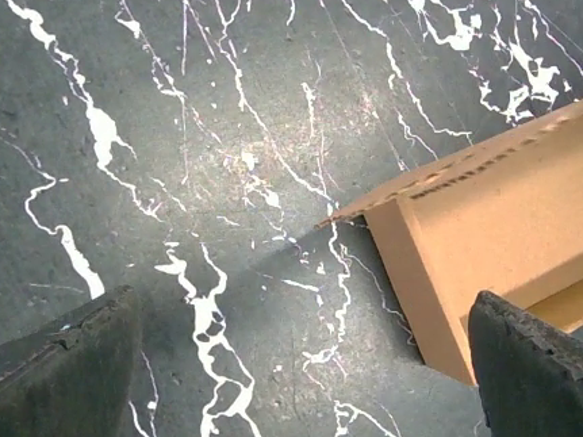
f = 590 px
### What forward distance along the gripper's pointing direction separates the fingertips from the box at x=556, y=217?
126 millimeters.

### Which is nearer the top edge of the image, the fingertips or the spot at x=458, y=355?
The fingertips.

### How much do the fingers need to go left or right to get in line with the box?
136 millimeters right.

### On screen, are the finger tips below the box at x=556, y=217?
Yes.

